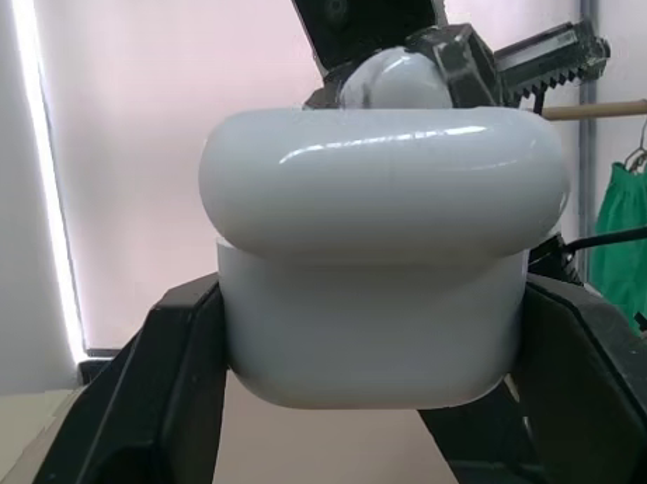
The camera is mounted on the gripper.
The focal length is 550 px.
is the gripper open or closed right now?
it's partly open, with its fingers on either side of a white object.

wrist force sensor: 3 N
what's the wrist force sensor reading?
3 N

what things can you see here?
a glossy white rounded case, black gripper fingers, a green cloth, a wooden rod

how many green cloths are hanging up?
just one

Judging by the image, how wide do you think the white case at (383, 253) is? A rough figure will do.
~5 cm

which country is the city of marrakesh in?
marrakesh is in morocco.

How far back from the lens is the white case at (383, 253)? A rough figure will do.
~8 cm

